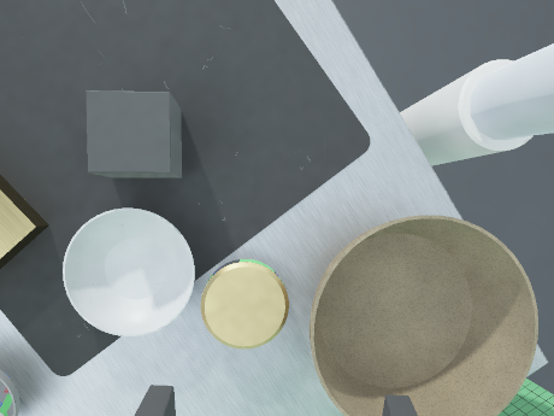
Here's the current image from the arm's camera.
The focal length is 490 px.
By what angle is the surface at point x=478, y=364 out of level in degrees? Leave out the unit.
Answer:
76
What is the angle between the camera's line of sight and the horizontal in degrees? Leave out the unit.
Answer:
86
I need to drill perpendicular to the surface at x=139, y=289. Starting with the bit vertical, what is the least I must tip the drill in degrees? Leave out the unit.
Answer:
0
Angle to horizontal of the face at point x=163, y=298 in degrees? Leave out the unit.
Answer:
32
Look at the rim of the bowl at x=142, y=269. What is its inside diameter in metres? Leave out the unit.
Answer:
0.12
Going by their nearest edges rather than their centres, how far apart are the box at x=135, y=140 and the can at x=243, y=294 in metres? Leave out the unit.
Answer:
0.10
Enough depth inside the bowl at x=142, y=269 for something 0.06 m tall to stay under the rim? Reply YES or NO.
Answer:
NO
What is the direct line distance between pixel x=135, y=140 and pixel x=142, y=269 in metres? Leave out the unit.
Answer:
0.14
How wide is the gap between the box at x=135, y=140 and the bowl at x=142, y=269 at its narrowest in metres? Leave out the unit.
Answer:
0.03
